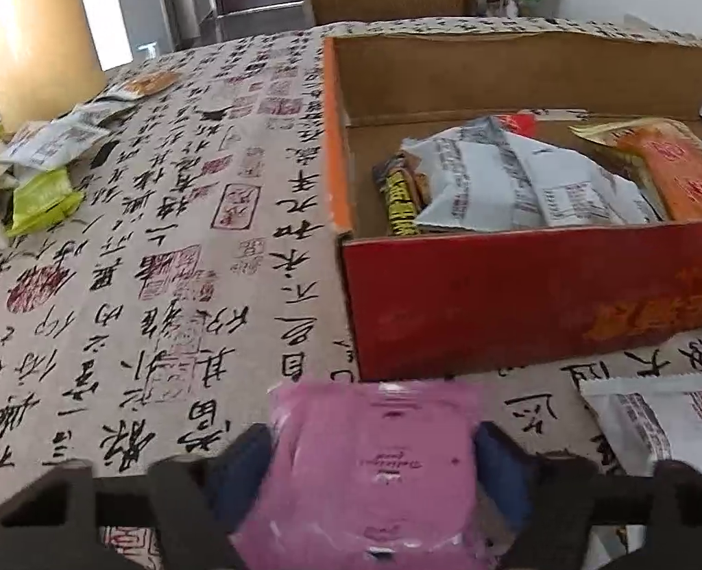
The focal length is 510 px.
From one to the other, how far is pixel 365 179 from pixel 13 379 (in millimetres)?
225

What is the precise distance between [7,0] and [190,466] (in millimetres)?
539

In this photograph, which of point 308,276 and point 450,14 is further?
point 450,14

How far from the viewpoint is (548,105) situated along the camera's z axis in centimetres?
34.6

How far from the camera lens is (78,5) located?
45.0 cm

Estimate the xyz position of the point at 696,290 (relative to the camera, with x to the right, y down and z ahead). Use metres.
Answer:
(0.131, 0.001, 0.163)

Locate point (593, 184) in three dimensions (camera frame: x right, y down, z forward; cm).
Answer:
(9.6, -4.1, 18.5)

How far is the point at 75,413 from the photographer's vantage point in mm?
193

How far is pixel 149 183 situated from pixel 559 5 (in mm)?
2029

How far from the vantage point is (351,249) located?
14.3 centimetres

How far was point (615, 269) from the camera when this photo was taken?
5.99 inches

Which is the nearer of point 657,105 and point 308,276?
point 308,276

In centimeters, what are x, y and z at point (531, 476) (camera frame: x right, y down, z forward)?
(3.7, 4.0, 9.7)

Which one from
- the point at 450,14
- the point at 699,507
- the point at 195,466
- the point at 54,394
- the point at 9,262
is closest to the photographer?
the point at 699,507

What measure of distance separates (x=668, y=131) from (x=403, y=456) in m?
0.278

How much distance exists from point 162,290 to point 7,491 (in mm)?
125

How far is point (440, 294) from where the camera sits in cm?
15.7

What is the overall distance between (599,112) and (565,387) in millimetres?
265

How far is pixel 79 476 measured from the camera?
8.2 centimetres

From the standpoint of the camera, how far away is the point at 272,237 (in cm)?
26.8

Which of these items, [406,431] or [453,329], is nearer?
[406,431]

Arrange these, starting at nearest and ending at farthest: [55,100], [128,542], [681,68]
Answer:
[128,542] → [681,68] → [55,100]

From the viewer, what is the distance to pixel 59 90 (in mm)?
463
